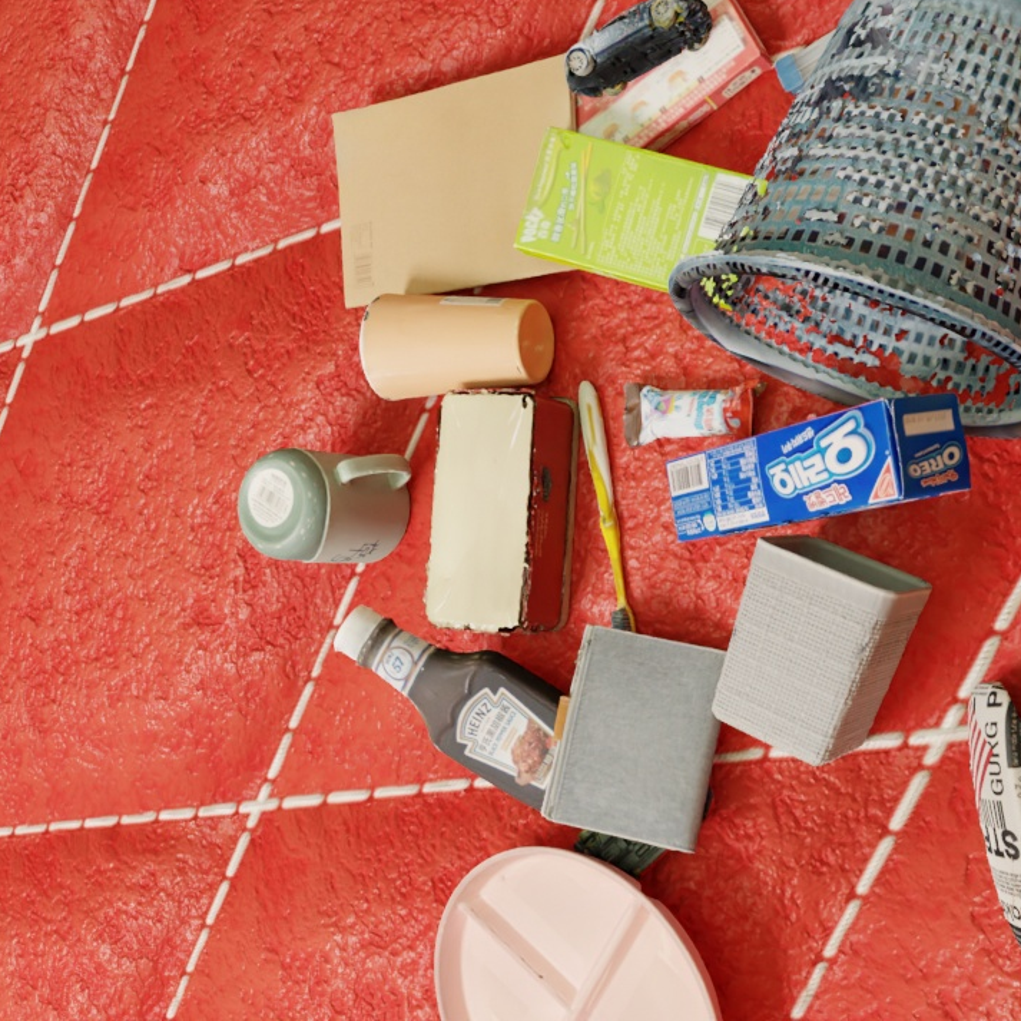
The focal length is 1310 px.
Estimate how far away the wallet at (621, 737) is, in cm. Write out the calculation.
Opposite edges: (663, 639), (616, 837)
Actual size: about 13.1 cm
Size in the image = sqrt((663 - 616)^2 + (837 - 639)^2) = 204 px
Depth = focal length * actual size / size in the image = 1310 * 13.1 / 204 = 84.1 cm
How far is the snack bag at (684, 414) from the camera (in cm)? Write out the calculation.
Opposite edges: (624, 414), (753, 414)
Actual size: about 8.5 cm
Size in the image = 753 - 624 = 129 px
Depth = focal length * actual size / size in the image = 1310 * 8.5 / 129 = 86.3 cm
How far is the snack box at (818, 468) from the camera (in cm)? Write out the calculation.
Opposite edges: (669, 493), (964, 437)
Actual size: about 17.4 cm
Size in the image = sqrt((964 - 669)^2 + (493 - 437)^2) = 300 px
Depth = focal length * actual size / size in the image = 1310 * 17.4 / 300 = 76.0 cm
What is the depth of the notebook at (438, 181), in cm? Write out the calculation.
Opposite edges: (558, 56), (347, 306)
Actual size: about 23.8 cm
Size in the image = sqrt((558 - 347)^2 + (306 - 56)^2) = 327 px
Depth = focal length * actual size / size in the image = 1310 * 23.8 / 327 = 95.3 cm
